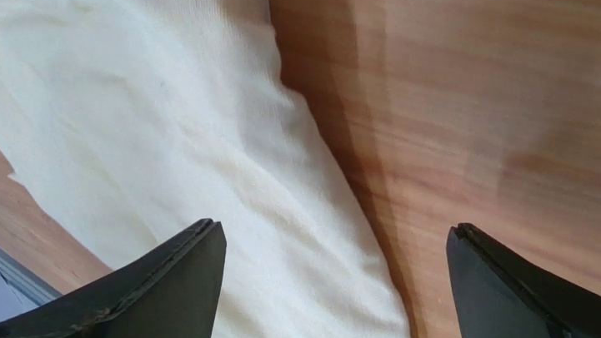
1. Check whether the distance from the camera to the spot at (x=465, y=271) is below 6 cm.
No
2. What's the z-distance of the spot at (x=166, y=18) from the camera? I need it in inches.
Approximately 6.5 in
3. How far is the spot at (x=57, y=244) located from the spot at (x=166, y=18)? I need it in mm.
Approximately 408 mm
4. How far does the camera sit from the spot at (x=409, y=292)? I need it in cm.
Approximately 21.0 cm
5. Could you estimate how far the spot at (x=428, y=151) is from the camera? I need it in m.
Approximately 0.160 m
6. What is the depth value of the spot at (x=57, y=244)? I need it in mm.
Approximately 510 mm
